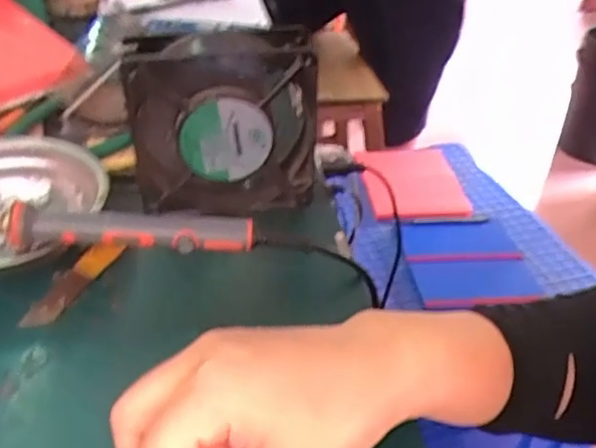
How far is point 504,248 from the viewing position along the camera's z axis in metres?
0.912

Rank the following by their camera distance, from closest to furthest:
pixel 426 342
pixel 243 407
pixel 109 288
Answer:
1. pixel 243 407
2. pixel 426 342
3. pixel 109 288

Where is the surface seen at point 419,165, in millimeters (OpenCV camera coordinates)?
(215, -103, 1075)

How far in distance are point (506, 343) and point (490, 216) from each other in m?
0.742

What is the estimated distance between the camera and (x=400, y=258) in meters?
0.902

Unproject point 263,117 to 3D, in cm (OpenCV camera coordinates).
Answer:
(-2.2, -6.8, 39.1)

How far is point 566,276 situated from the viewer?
896mm

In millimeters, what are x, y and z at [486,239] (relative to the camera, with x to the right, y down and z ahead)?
(287, 24, 933)

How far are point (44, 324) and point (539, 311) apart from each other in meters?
0.276

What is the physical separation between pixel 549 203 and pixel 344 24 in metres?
0.933

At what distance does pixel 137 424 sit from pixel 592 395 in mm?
233

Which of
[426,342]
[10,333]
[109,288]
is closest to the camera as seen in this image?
[426,342]

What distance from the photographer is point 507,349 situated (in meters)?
0.292

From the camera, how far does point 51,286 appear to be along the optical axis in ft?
1.209

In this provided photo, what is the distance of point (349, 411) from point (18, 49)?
0.470 meters

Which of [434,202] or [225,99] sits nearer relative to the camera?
[225,99]

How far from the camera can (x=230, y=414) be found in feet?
0.738

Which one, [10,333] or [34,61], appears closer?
[10,333]

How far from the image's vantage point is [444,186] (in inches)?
41.46

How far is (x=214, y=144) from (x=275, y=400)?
212 millimetres

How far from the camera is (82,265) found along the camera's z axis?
0.385 m

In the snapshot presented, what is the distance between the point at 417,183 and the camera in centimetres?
105.0
